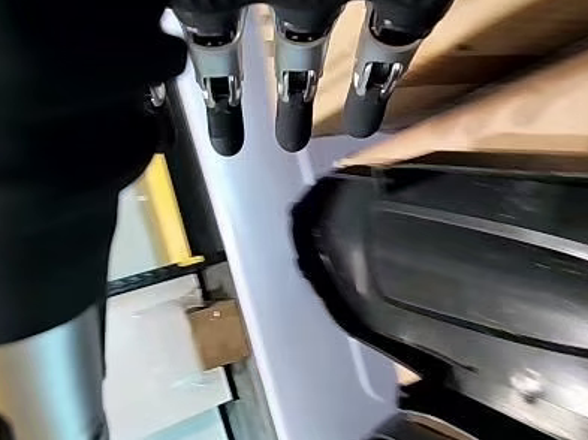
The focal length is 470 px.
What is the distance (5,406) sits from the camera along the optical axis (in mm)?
67

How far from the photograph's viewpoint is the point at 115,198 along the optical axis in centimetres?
6.5

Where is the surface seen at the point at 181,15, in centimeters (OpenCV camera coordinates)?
(-2.6, -4.7, 10.8)

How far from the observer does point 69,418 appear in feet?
0.240

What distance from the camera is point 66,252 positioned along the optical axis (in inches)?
2.41

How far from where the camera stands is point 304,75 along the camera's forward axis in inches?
6.09

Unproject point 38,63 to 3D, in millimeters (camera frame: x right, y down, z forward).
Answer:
(-27, -16, 48)

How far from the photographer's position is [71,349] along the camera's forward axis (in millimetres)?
69

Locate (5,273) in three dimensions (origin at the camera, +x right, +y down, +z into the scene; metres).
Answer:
(-0.036, 0.007, 0.057)

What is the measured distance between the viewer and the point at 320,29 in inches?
5.15

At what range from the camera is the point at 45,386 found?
6.8cm

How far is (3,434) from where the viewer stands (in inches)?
2.69
